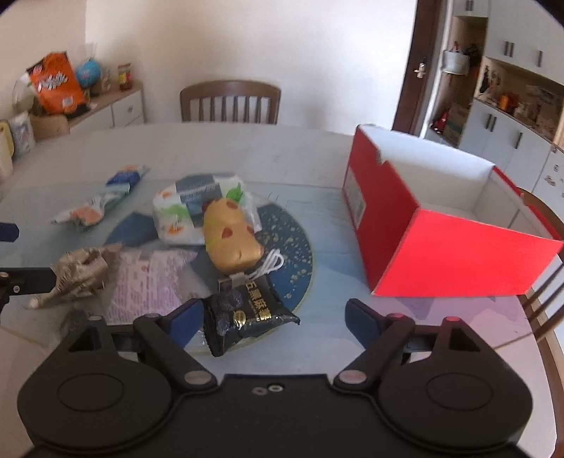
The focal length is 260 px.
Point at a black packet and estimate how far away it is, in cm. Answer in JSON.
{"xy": [243, 313], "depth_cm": 18.9}
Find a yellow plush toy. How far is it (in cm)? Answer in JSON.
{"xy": [231, 240], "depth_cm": 22.8}
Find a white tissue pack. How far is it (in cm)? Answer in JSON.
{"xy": [189, 211], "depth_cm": 27.4}
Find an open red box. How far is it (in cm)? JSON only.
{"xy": [440, 246], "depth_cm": 19.5}
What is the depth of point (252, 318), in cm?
18.7
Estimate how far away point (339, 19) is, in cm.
83.1
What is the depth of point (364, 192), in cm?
29.6
